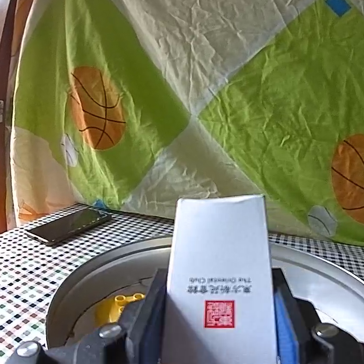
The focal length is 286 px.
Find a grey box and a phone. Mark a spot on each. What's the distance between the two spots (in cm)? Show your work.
Grey box: at (220, 282), depth ≈ 10.5 cm
Phone: at (68, 226), depth ≈ 43.6 cm
Difference in the image plane ≈ 25.4 cm
Depth difference = 43.6 - 10.5 = 33.1 cm
Total distance = √(difference in the image plane² + depth difference²) = √(25.4² + 33.1²) = 41.7 cm
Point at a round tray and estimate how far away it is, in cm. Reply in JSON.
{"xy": [343, 282], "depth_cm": 25.8}
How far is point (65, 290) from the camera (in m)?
0.19
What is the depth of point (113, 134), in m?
0.50
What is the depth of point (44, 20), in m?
0.44
